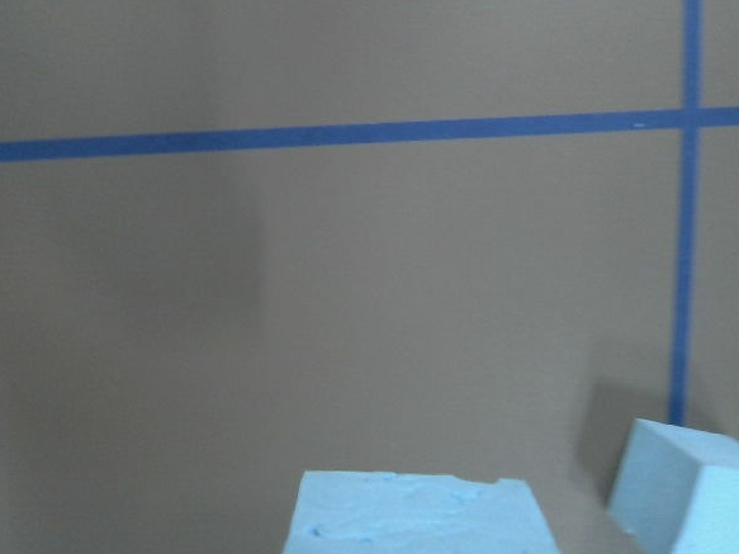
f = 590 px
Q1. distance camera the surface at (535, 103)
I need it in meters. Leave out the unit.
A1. 0.291

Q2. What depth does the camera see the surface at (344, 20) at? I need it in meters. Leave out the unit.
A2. 0.281

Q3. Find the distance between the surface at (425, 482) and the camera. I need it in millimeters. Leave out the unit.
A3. 150

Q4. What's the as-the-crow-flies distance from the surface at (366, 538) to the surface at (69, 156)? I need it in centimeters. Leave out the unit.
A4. 23.9

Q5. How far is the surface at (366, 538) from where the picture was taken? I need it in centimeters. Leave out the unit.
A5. 12.5

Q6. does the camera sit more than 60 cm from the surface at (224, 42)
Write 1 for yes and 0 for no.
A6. 0

